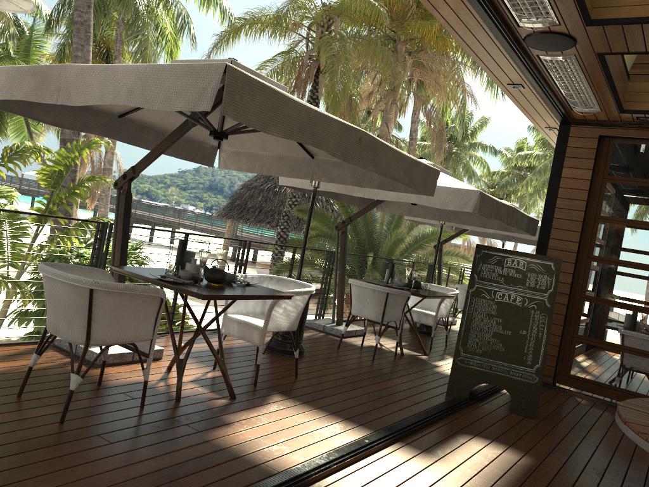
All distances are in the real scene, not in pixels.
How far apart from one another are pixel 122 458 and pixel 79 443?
25 centimetres

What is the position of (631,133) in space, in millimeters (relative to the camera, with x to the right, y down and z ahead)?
(3300, -1067, 6040)

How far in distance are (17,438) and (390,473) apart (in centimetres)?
192

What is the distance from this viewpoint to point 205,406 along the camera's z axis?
3.63 m

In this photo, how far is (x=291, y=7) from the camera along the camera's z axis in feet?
38.1

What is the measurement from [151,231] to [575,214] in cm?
4406

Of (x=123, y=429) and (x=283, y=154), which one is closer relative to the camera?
(x=123, y=429)

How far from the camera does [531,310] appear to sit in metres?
5.04

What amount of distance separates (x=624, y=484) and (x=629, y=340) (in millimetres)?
2757

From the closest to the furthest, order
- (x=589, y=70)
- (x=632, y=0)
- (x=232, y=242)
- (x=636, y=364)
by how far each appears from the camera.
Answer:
(x=632, y=0)
(x=589, y=70)
(x=636, y=364)
(x=232, y=242)

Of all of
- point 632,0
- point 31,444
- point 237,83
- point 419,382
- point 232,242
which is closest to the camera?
point 237,83

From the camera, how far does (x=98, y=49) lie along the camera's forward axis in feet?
77.6

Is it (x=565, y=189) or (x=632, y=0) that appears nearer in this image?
(x=632, y=0)

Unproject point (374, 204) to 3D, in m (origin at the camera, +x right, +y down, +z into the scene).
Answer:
(0.63, -0.36, 7.08)

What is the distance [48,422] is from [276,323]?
1778 mm

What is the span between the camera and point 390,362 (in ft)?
19.6

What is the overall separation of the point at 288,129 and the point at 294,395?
2268 millimetres

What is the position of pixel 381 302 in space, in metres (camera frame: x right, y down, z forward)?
(0.60, 0.73, 5.91)

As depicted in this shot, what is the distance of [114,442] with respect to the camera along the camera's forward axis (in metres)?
2.87

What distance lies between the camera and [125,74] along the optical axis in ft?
8.84

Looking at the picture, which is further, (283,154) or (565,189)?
(565,189)

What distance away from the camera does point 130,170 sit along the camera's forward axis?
4.44 meters

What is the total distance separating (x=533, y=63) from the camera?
15.7 feet
